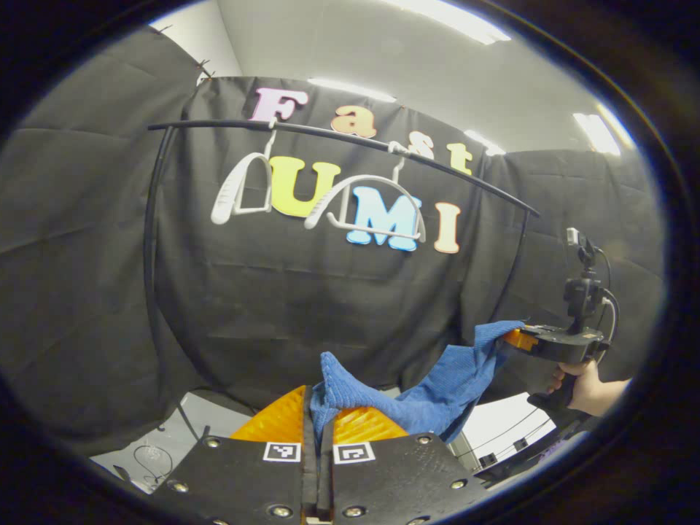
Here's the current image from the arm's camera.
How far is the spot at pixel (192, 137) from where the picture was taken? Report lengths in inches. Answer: 29.2
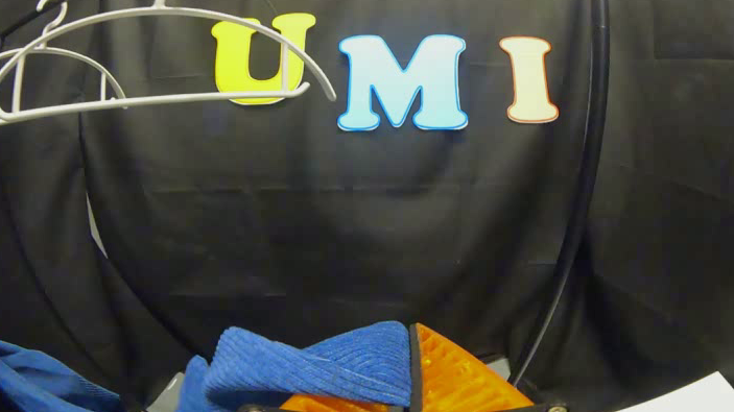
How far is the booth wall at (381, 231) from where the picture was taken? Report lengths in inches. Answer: 36.4
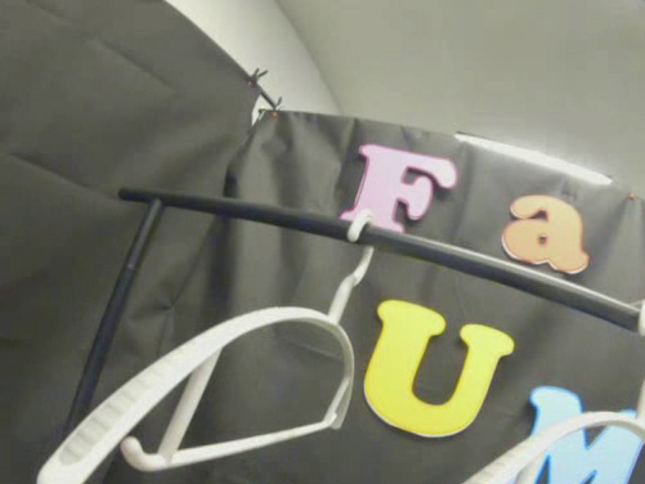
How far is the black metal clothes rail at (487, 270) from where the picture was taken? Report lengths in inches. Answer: 11.0
